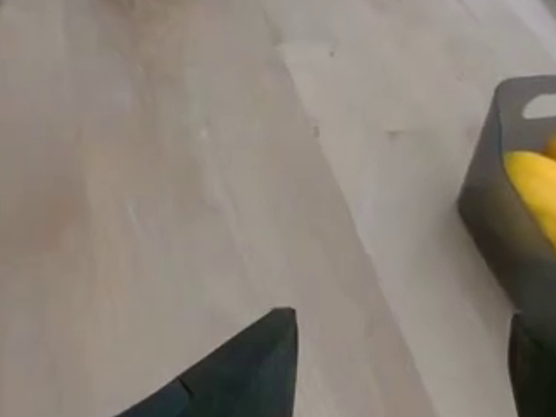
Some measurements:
> What's the distance to the point at (x=358, y=47) from the camera position? Reply in plain English.
Roughly 436 mm.
> How far from the camera would you say the point at (x=303, y=365) is? Reply in plain English.
The point at (x=303, y=365) sits about 268 mm away.
> Ranking the point at (x=513, y=87) and the point at (x=416, y=32) by distance from the camera, which comes out farther? Reply in plain English.
That's the point at (x=416, y=32).
> Please determine how far apart the point at (x=416, y=32) and the point at (x=358, y=47) are. Reply in plain English.
Straight line: 61 mm.
> For the log: distance between the point at (x=197, y=261) and the point at (x=303, y=365)? Reply in plain English.
~78 mm
> What's the camera's distance to the point at (x=225, y=77)? Reply in plain English.
Around 396 mm.
> Tell me: the point at (x=536, y=44) or the point at (x=197, y=261), which is nearer the camera? Reply in plain English.
The point at (x=197, y=261), I think.
